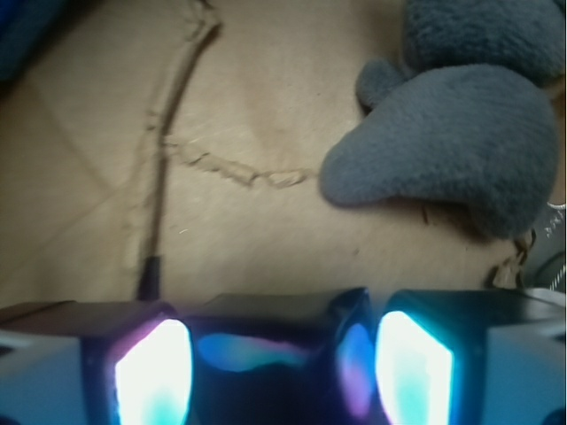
Query: Give the depth of the surface at <226, 212> relative to the camera.
A. 8cm
B. 5cm
Result: A
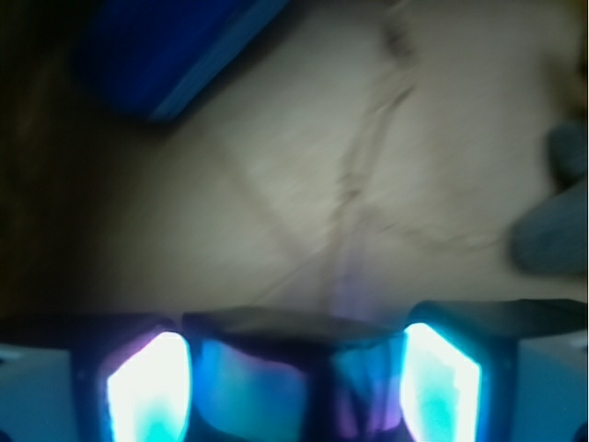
Query: Give the depth of the surface at <347, 17> relative to the camera.
A. 4cm
B. 1cm
C. 2cm
D. 8cm
Result: D
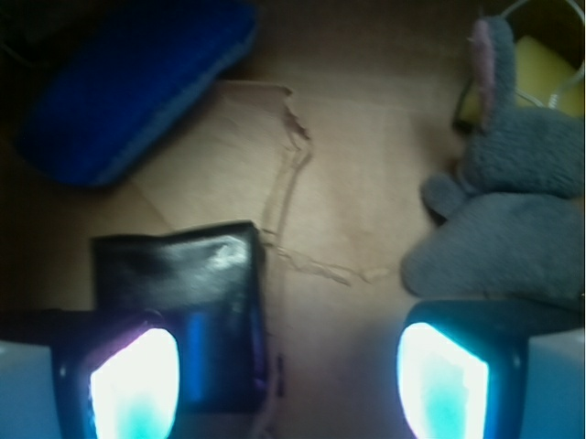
Query: Give the depth of the surface at <263, 99> relative to the camera.
A. 6cm
B. 11cm
Result: B
